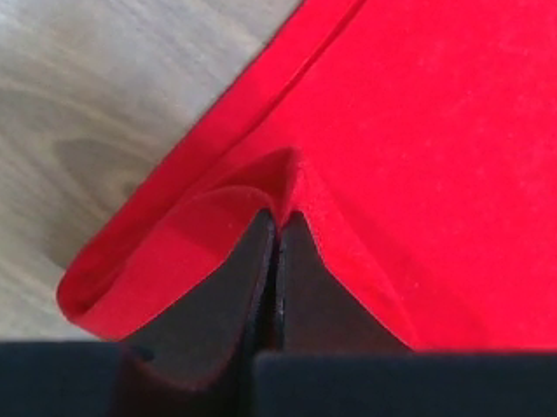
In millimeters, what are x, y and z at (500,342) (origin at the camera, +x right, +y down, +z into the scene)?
(88, 53, 274)

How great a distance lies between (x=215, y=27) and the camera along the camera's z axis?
208mm

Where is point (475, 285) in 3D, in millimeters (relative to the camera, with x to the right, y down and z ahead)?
(76, 29, 263)

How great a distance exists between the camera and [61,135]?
20.1cm

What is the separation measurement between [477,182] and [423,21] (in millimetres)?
64

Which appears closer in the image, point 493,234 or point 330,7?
point 330,7

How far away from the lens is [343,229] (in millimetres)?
238

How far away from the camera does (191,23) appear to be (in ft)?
0.673

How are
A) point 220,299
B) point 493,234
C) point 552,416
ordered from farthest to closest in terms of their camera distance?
point 493,234
point 220,299
point 552,416

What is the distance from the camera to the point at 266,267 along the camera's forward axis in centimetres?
11.1

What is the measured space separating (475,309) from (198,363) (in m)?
0.212

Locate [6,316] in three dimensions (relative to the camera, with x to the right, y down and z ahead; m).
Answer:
(-0.080, 0.031, 0.208)

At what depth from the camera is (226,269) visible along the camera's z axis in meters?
0.109

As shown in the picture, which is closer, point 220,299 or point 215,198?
point 220,299

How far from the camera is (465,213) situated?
25.4cm

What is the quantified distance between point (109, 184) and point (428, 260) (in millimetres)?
118

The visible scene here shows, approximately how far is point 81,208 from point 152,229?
2.2 cm

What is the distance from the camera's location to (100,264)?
0.212 meters

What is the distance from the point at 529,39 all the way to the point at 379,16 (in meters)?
0.064

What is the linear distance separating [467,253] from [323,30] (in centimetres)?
10.2

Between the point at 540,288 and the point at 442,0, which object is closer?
the point at 442,0

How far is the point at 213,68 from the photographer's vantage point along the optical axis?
0.691 feet

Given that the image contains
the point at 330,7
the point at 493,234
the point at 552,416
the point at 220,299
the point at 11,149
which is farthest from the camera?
the point at 493,234
